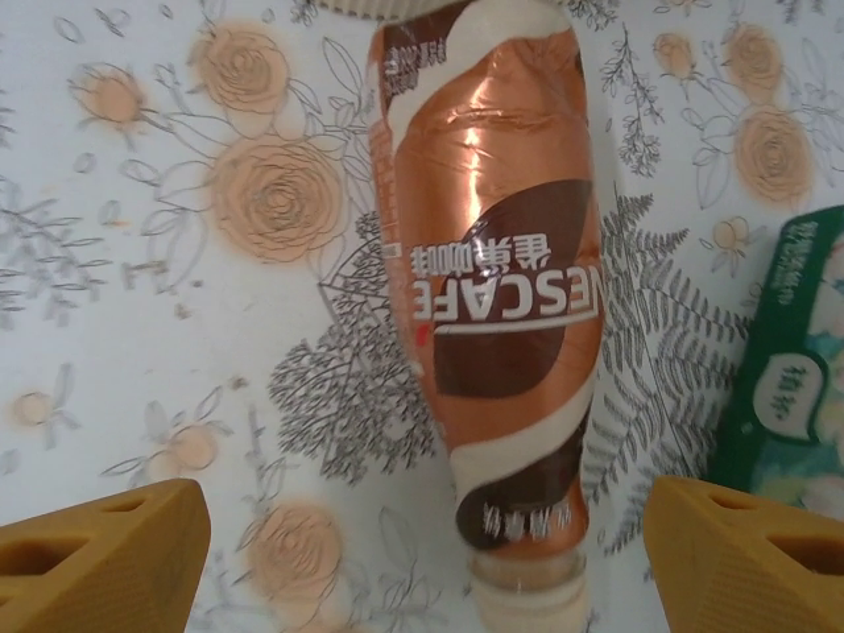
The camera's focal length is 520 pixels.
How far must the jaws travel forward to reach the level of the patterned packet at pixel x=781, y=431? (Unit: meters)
0.058 meters.
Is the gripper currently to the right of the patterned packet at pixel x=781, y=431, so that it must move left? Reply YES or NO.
NO.
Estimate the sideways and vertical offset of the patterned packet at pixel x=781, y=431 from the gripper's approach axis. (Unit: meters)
0.110 meters to the right, then 0.031 meters down.
